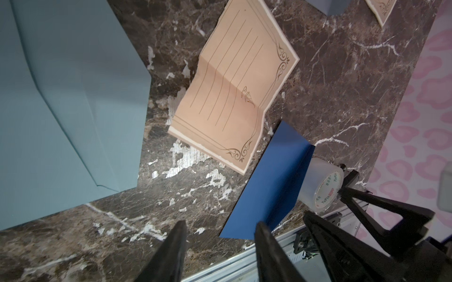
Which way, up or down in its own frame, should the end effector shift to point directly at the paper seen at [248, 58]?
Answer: Up
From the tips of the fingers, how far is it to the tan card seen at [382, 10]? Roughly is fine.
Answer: Roughly 44 cm
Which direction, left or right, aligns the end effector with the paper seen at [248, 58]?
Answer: Right
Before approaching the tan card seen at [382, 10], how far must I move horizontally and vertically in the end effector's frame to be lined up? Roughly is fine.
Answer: Right by 29 cm / up by 16 cm
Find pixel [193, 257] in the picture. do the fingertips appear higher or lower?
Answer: Higher
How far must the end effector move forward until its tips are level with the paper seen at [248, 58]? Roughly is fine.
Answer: Roughly 16 cm
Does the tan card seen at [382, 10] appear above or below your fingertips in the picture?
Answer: Above
